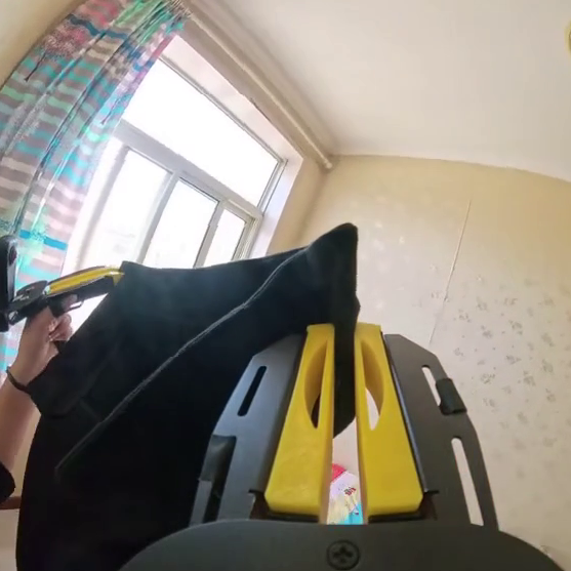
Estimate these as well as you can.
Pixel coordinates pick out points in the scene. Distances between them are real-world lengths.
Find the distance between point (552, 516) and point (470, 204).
Somewhere around 2.46m.
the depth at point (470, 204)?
It's 1.96m away.
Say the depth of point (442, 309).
About 1.91m.
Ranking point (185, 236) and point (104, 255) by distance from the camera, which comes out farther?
I'd go with point (185, 236).
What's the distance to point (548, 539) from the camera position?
Point (548, 539) sits about 0.86m away.
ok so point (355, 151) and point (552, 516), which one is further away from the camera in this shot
Point (355, 151) is deeper.
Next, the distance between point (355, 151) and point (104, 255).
My estimate is 2.47m.
